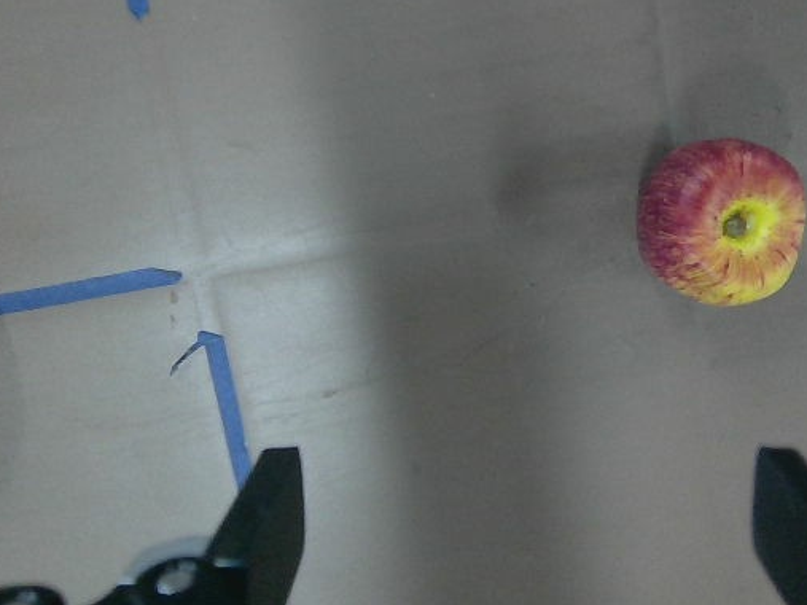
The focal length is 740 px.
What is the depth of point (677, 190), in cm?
26.2
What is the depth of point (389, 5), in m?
0.308
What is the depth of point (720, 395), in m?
0.339
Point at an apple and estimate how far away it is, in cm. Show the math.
Location: (721, 202)
Edges: (637, 222), (804, 222)
Span in the image = 804 − 637 = 167 px
True span ≈ 5.8 cm
Distance from the camera = focal length × true span / span in the image = 740 × 5.8 / 167 = 25.7 cm
